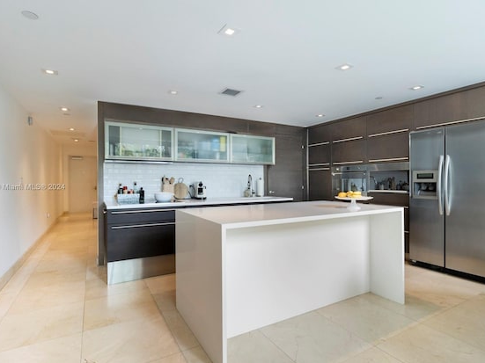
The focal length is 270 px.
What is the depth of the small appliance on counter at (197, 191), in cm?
465.2
